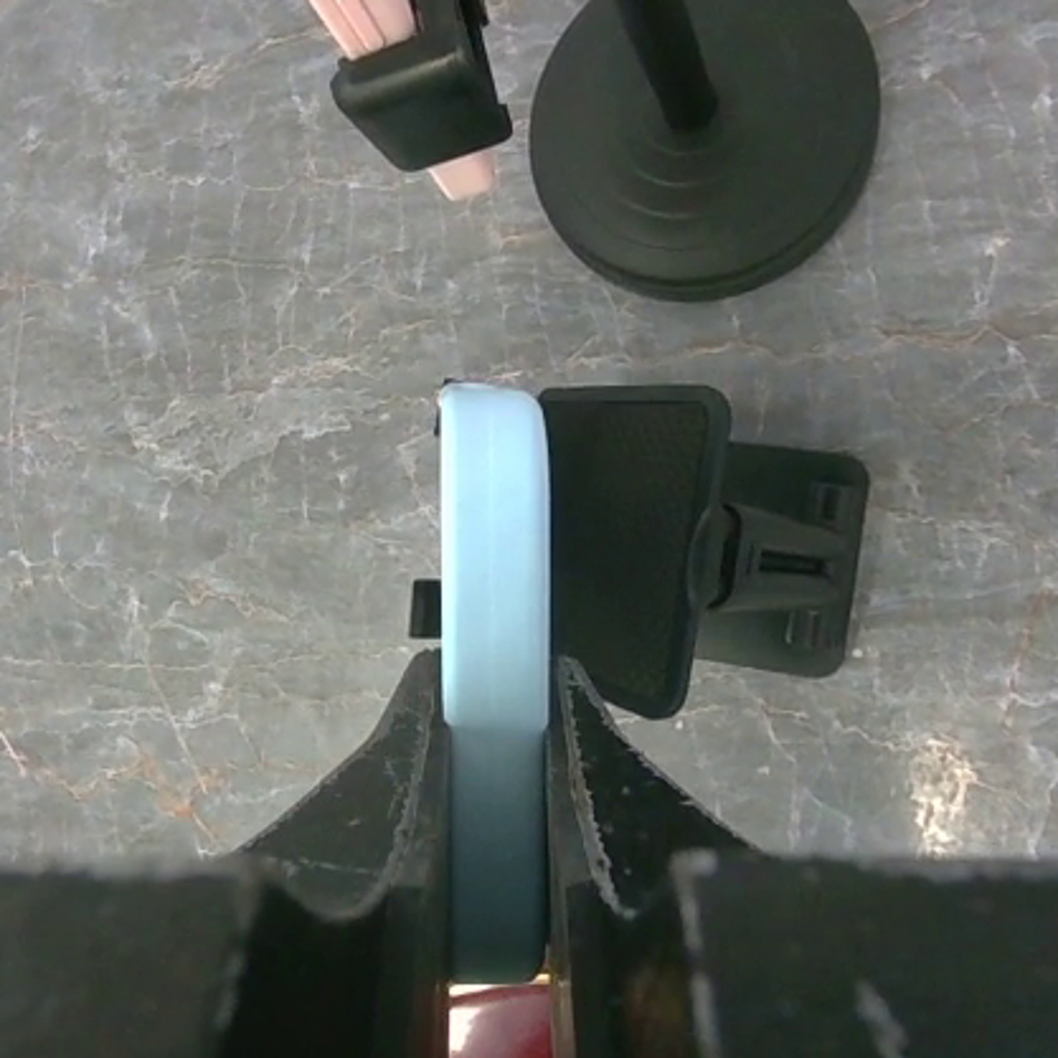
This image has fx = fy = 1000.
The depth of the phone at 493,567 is 4.5 inches.
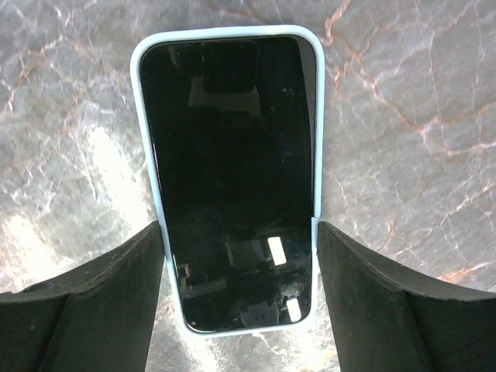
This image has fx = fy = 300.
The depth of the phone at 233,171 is 5.5 inches.
